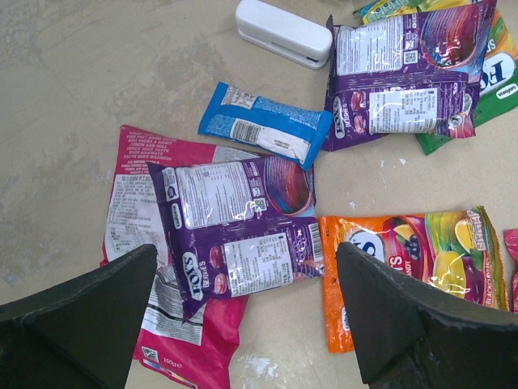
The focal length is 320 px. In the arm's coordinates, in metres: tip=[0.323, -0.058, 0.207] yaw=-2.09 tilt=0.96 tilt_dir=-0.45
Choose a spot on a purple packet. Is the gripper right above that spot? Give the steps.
Purple packet: at (239, 222)
Going straight down, the gripper lands at: (267, 244)
Offset right in the picture: about -0.024 m
Offset up in the picture: about 0.020 m
Picture right, in the arm's axes = (cos(yaw), sin(yaw)) = (cos(-2.09), sin(-2.09)) = (-0.496, -0.868)
Picture up, in the arm's axes = (-sin(yaw), cos(yaw)) = (0.868, -0.496)
Move = offset right * picture right + offset up * picture up = -0.024 * (-0.496, -0.868) + 0.020 * (0.868, -0.496) = (0.029, 0.011) m
Goal = tip + move = (0.323, -0.058) + (0.029, 0.011) = (0.352, -0.047) m
Distance to move = sqrt(0.029^2 + 0.011^2) = 0.031 m
Lined up (within 0.02 m)? 0.031 >= 0.02, so no
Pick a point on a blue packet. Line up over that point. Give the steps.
Blue packet: at (241, 117)
Going straight down, the gripper lands at: (267, 244)
Offset right in the picture: about -0.028 m
Offset up in the picture: about 0.129 m
Picture right, in the arm's axes = (cos(yaw), sin(yaw)) = (cos(-2.09), sin(-2.09)) = (-0.496, -0.868)
Picture up, in the arm's axes = (-sin(yaw), cos(yaw)) = (0.868, -0.496)
Move = offset right * picture right + offset up * picture up = -0.028 * (-0.496, -0.868) + 0.129 * (0.868, -0.496) = (0.126, -0.040) m
Goal = tip + move = (0.323, -0.058) + (0.126, -0.040) = (0.449, -0.098) m
Distance to move = sqrt(0.126^2 + (-0.040)^2) = 0.132 m
Lined up to begin with (within 0.02 m)? 0.132 >= 0.02, so no
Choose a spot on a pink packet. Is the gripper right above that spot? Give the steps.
Pink packet: at (191, 352)
Going straight down, the gripper lands at: (267, 244)
Offset right in the picture: about -0.058 m
Offset up in the picture: about -0.085 m
Picture right, in the arm's axes = (cos(yaw), sin(yaw)) = (cos(-2.09), sin(-2.09)) = (-0.496, -0.868)
Picture up, in the arm's axes = (-sin(yaw), cos(yaw)) = (0.868, -0.496)
Move = offset right * picture right + offset up * picture up = -0.058 * (-0.496, -0.868) + (-0.085) * (0.868, -0.496) = (-0.045, 0.093) m
Goal = tip + move = (0.323, -0.058) + (-0.045, 0.093) = (0.278, 0.035) m
Distance to move = sqrt((-0.045)^2 + 0.093^2) = 0.103 m
Lined up (within 0.02 m)? 0.103 >= 0.02, so no
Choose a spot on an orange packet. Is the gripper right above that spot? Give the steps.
Orange packet: at (448, 250)
Going straight down, the gripper lands at: (267, 244)
Offset right in the picture: about 0.172 m
Offset up in the picture: about -0.007 m
Picture right, in the arm's axes = (cos(yaw), sin(yaw)) = (cos(-2.09), sin(-2.09)) = (-0.496, -0.868)
Picture up, in the arm's axes = (-sin(yaw), cos(yaw)) = (0.868, -0.496)
Move = offset right * picture right + offset up * picture up = 0.172 * (-0.496, -0.868) + (-0.007) * (0.868, -0.496) = (-0.091, -0.146) m
Goal = tip + move = (0.323, -0.058) + (-0.091, -0.146) = (0.232, -0.204) m
Distance to move = sqrt((-0.091)^2 + (-0.146)^2) = 0.172 m
Lined up (within 0.02 m)? 0.172 >= 0.02, so no
